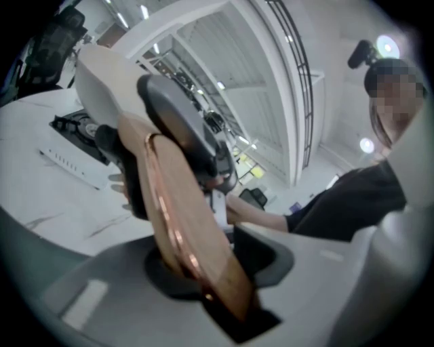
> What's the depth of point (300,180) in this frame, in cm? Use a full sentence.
The estimated depth of point (300,180) from the camera is 366.2 centimetres.
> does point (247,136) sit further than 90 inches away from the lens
Nope
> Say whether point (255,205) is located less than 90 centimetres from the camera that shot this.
Nope
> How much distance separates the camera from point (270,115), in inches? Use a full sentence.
Point (270,115) lies at roughly 83.7 inches from the camera.
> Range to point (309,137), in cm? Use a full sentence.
Point (309,137) appears at a camera distance of 252.3 centimetres.
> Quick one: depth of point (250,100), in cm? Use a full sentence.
From the viewpoint of this photo, point (250,100) is 227.1 centimetres away.
